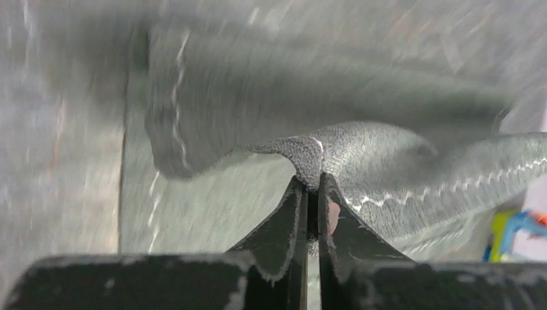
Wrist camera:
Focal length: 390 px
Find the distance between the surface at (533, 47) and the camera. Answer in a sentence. The depth of the surface at (533, 47) is 55.8cm.
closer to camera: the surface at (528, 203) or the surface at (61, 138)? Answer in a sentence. Of the surface at (528, 203) and the surface at (61, 138), the shallower in depth is the surface at (61, 138).
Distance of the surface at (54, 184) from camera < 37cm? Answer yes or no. Yes
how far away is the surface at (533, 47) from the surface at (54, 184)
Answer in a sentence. The real-world distance between the surface at (54, 184) and the surface at (533, 47) is approximately 64.9cm.
